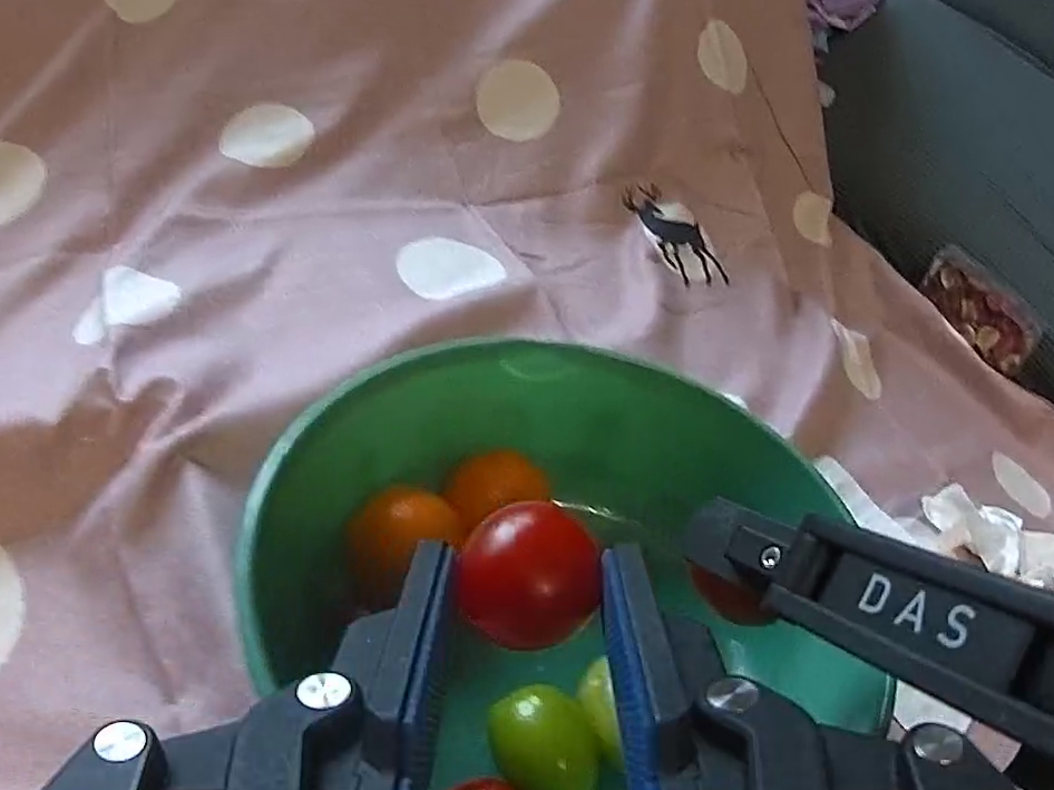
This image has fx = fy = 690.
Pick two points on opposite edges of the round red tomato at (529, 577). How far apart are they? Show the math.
Physical size ≈ 2.9 cm
Endpoints: (529, 501), (529, 651)
Apparent size = 651 − 501 = 150 px
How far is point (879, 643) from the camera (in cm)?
7.5
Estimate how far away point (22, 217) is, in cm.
32.5
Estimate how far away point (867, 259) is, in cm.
57.3
